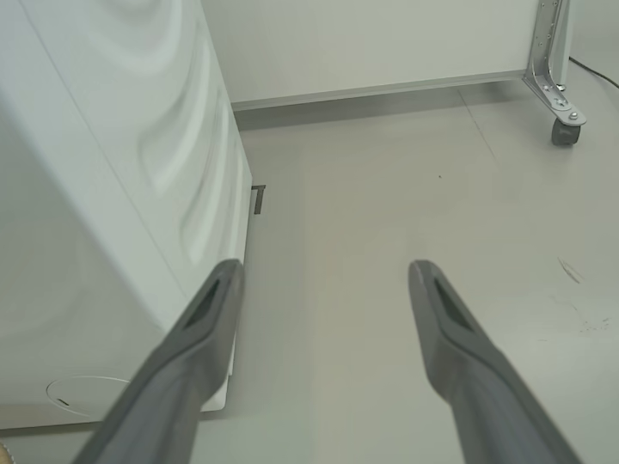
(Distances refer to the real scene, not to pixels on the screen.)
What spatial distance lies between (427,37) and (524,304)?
50.4 cm

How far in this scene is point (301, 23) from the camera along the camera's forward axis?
0.73 metres

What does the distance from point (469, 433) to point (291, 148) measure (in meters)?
0.79

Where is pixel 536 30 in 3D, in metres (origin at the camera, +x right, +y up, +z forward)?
(0.411, 0.365, 0.754)

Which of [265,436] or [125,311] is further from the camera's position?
[265,436]

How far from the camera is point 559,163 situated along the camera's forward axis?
71.1cm

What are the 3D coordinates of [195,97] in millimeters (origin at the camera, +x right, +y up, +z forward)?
(-124, 147, 461)

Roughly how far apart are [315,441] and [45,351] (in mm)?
269

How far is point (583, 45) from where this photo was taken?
100.8cm

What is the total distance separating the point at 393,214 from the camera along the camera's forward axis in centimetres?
66.7

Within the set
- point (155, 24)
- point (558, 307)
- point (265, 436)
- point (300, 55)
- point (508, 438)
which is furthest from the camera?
point (300, 55)

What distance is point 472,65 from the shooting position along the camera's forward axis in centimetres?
80.1

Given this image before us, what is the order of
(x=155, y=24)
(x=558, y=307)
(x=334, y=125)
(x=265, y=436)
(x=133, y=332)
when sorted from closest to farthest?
(x=133, y=332) → (x=155, y=24) → (x=265, y=436) → (x=558, y=307) → (x=334, y=125)

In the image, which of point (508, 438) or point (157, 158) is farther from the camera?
point (157, 158)

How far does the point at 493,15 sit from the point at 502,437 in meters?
0.84

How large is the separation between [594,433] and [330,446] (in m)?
0.26

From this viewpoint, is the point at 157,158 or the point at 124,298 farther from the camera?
the point at 157,158

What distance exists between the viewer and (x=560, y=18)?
2.414 feet

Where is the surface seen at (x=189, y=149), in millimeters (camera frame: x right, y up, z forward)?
(-118, 81, 419)

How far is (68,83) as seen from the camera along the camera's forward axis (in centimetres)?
23.6

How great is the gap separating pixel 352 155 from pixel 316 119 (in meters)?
0.15

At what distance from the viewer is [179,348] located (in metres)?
0.07

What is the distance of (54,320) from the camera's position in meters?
0.31
